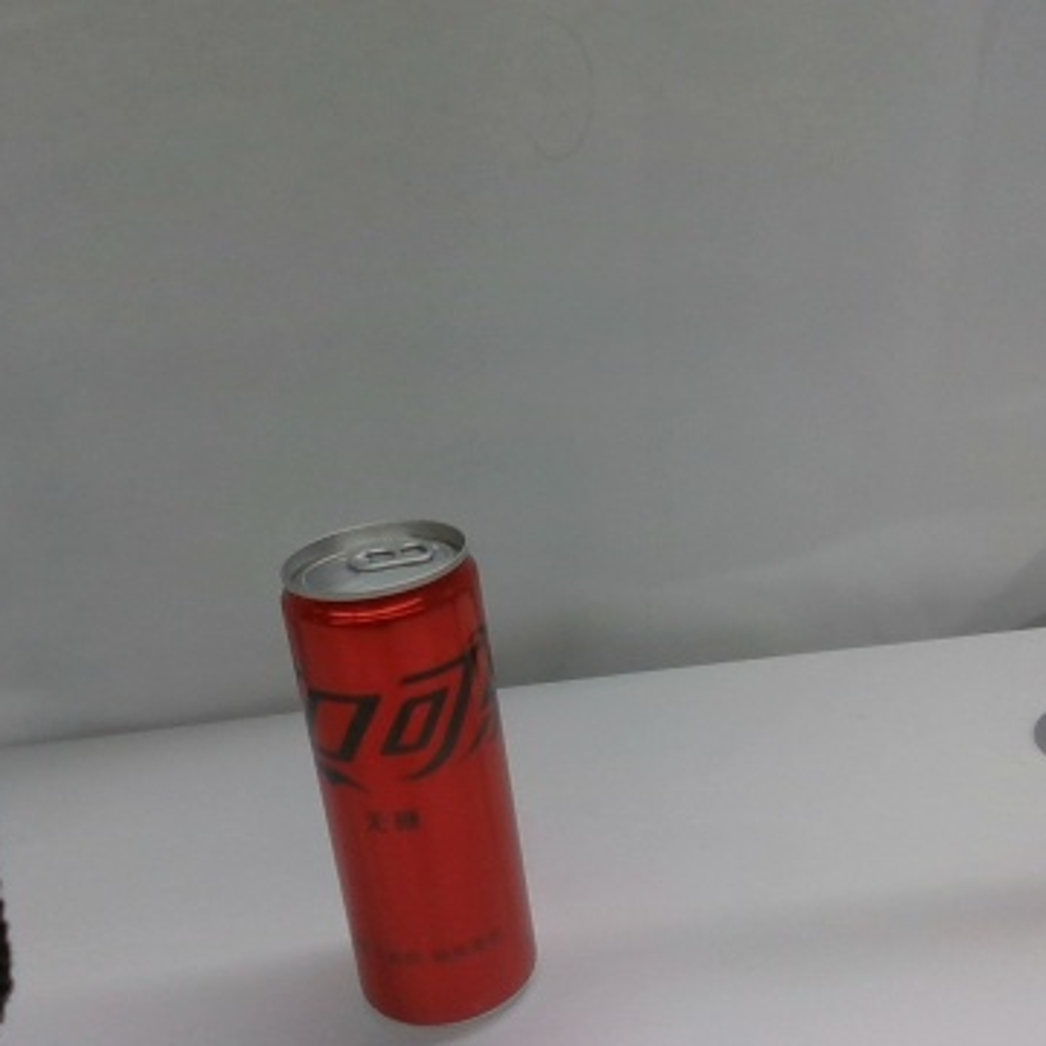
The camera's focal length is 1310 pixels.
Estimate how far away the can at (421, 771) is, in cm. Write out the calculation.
Physical size ≈ 5.2 cm
Opposite edges: (323, 790), (503, 757)
Size in pixels = sqrt((503 - 323)^2 + (790 - 757)^2) = 183 px
Distance = focal length * physical size / size in pixels = 1310 * 5.2 / 183 = 37.2 cm
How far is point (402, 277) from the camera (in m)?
0.565
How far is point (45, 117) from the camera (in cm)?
53.4
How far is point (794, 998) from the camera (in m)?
0.390
